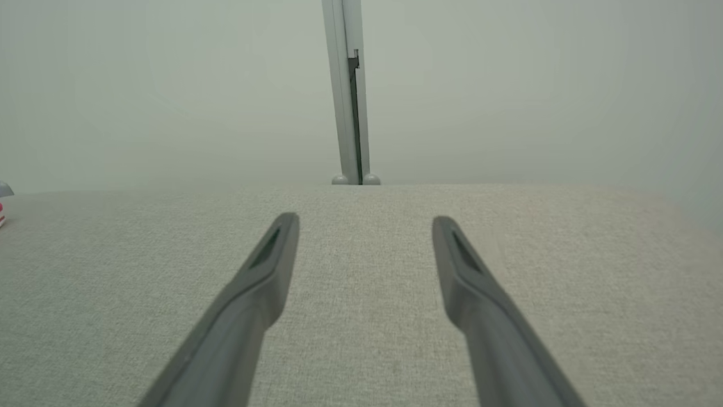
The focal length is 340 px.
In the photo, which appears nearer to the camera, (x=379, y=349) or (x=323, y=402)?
(x=323, y=402)

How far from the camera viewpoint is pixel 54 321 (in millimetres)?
267

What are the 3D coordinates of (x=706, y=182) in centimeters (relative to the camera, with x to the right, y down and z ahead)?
(69.8, -4.2, 64.6)

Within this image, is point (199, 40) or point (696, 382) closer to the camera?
point (696, 382)

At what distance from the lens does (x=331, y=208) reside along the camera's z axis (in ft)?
1.296

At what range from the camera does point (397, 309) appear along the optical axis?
0.825 feet

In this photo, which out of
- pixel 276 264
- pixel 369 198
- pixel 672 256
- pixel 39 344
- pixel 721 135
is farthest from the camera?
pixel 721 135

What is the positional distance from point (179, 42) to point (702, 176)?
1072 millimetres

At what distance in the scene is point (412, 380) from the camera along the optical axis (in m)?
0.206

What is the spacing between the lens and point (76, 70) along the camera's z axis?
0.727 metres

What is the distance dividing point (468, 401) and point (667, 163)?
731 mm

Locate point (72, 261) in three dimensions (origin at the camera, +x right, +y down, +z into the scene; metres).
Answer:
(-0.290, 0.058, 0.338)

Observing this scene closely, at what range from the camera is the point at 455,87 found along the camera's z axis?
63.5cm

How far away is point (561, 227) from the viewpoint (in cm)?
33.3

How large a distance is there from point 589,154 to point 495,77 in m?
0.250

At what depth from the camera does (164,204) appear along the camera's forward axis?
0.447 meters

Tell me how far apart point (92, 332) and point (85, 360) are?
2.7 centimetres

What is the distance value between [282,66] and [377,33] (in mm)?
192

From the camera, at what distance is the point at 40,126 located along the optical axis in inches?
31.96

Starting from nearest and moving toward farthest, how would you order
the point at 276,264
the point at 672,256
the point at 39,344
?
the point at 276,264
the point at 39,344
the point at 672,256

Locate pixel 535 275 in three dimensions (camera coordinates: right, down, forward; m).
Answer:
(0.143, 0.059, 0.273)

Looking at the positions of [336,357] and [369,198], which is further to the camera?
[369,198]

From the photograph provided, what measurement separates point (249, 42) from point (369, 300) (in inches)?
23.03
